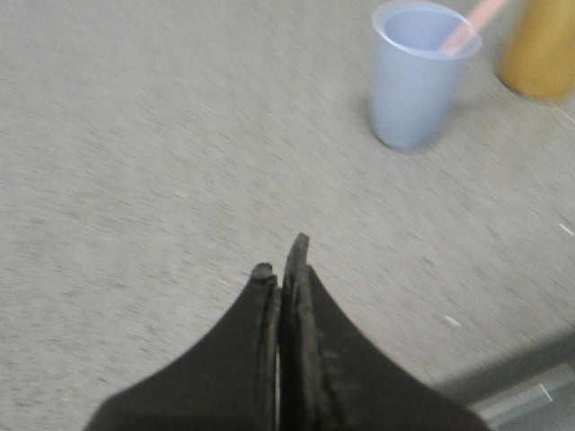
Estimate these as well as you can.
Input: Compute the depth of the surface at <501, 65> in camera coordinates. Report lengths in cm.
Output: 49.0 cm
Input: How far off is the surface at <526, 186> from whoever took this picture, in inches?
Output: 15.3 in
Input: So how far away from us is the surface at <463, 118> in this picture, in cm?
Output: 45.0 cm
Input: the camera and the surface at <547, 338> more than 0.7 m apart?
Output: no
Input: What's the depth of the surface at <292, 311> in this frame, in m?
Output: 0.099 m
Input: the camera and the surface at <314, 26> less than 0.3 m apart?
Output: no
